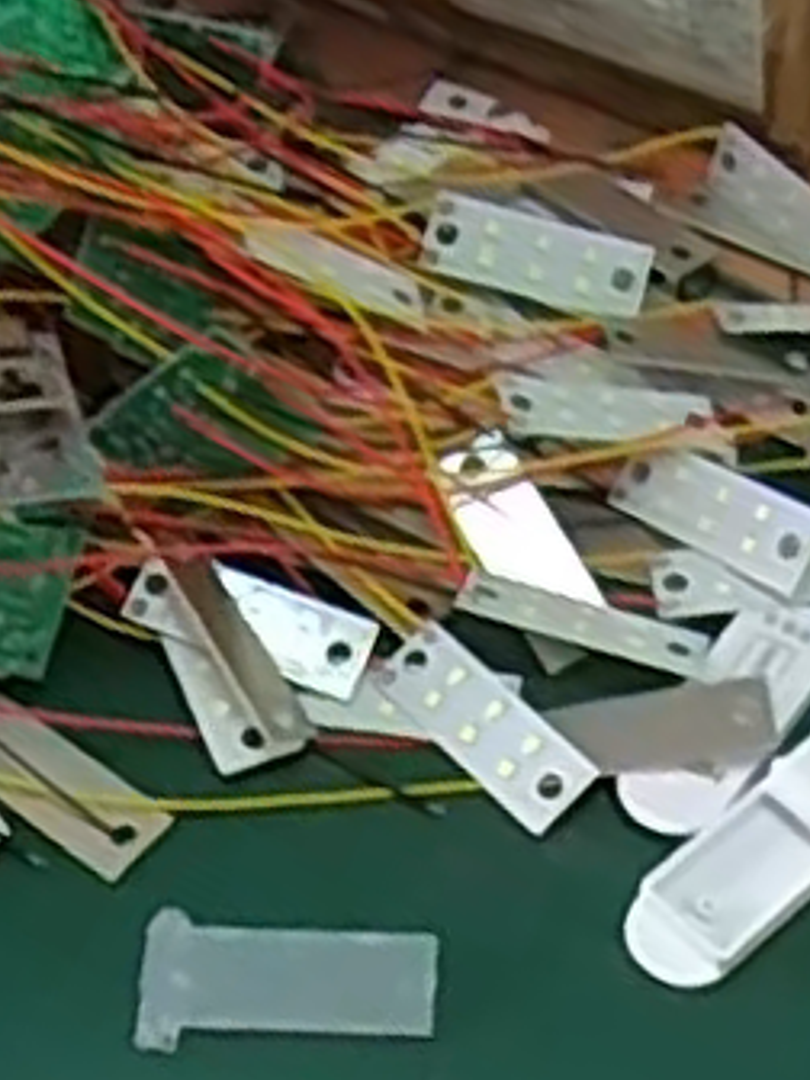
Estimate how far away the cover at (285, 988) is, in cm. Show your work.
Edge pixels: (137, 978), (434, 1009)
True span: about 4.9 cm
Span in pixels = sqrt((434 - 137)^2 + (1009 - 978)^2) = 299 px
Focal length: about 1910 px
Distance from the camera = focal length * true span / span in pixels = 1910 * 4.9 / 299 = 31.3 cm
